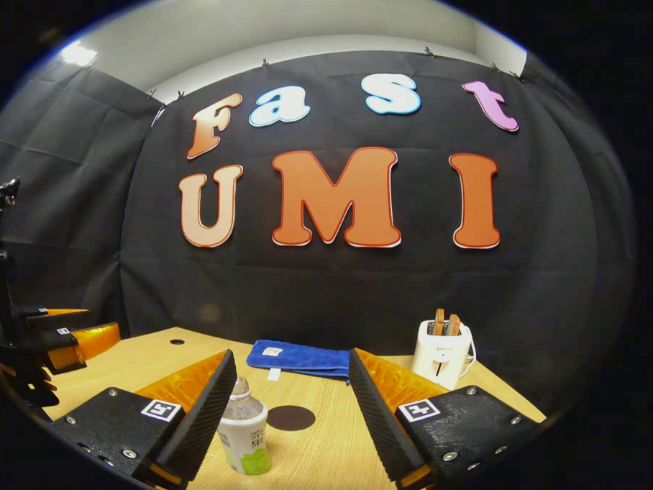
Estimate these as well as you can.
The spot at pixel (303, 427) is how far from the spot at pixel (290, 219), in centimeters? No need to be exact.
It comes to 58 centimeters.
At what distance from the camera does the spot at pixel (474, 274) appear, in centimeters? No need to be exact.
Approximately 52 centimeters.
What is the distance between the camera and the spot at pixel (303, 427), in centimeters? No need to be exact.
Roughly 30 centimeters from the viewpoint.
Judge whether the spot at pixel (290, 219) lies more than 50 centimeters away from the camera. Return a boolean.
True
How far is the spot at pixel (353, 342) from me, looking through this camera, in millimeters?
Roughly 599 millimeters from the viewpoint.
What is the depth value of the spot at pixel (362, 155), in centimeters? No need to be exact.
Depth: 59 centimeters.
